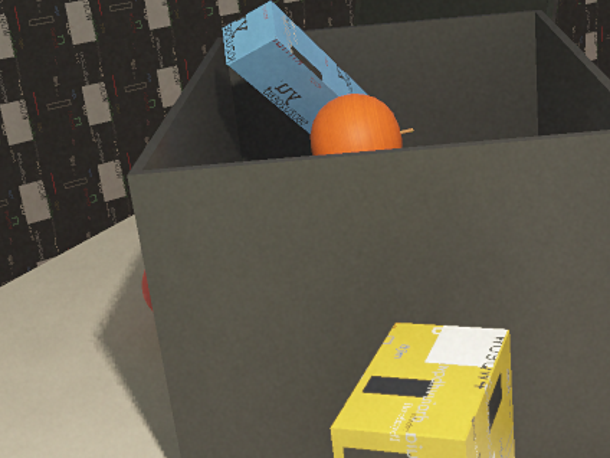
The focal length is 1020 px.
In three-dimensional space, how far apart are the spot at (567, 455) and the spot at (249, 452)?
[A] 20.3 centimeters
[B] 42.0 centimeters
A
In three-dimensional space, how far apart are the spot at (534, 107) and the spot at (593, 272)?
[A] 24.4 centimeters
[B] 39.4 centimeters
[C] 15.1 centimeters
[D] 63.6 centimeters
B
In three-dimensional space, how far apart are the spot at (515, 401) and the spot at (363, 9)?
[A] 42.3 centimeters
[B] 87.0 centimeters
B
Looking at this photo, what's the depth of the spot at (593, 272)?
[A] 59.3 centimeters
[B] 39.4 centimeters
A
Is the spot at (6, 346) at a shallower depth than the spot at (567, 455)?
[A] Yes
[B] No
B
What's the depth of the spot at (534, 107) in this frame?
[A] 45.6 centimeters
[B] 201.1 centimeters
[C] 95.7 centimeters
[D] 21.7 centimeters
C
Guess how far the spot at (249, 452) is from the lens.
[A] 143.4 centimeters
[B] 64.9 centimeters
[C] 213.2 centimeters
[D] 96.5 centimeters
B
